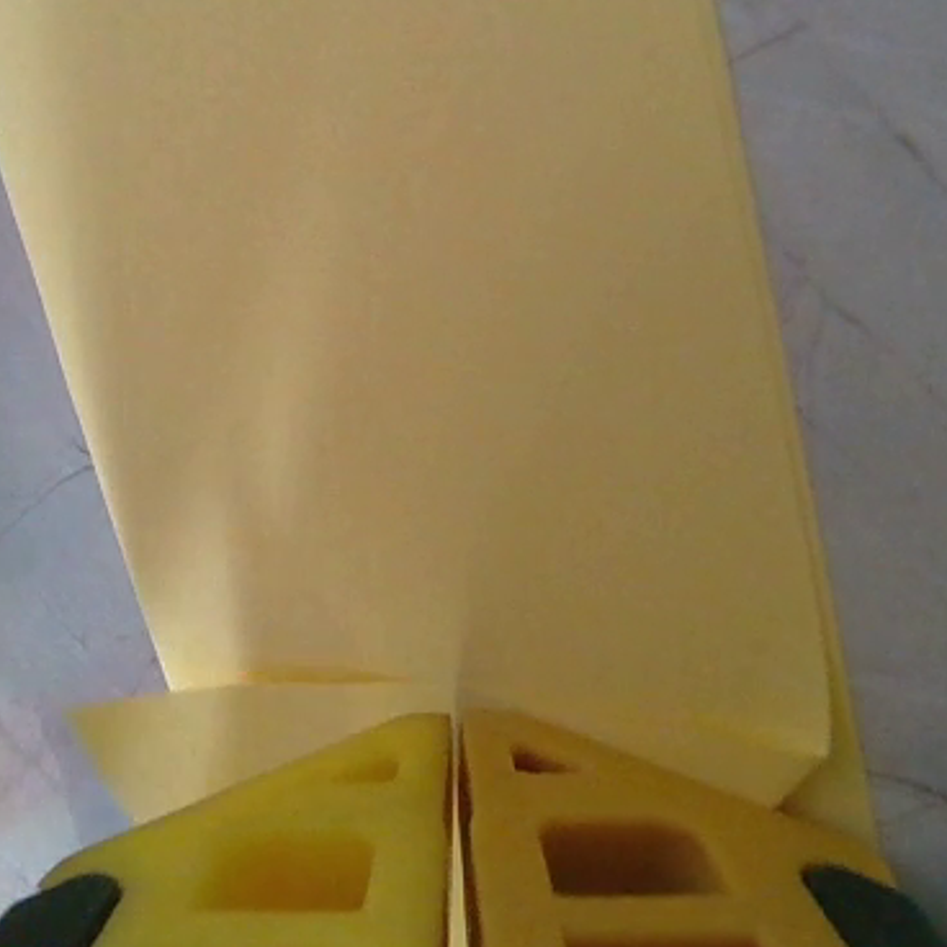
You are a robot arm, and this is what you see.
Side offset from my fingertips to the sheet seen at column 379, row 230 in millimeters? Reply in plain English.
Close to 7 millimeters left.

Which way, up or down in the wrist camera picture, should the jaws move so they point straight at the sheet seen at column 379, row 230? Reply in plain English.
Looks like up.

How much distance separates the camera from the sheet seen at column 379, row 230 in millimeters? Reply in plain English.
83 millimeters or so.

